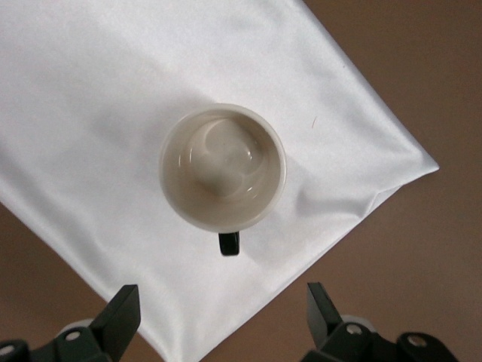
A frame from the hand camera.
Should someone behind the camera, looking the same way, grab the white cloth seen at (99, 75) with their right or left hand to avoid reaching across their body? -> left
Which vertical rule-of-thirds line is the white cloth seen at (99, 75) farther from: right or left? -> right
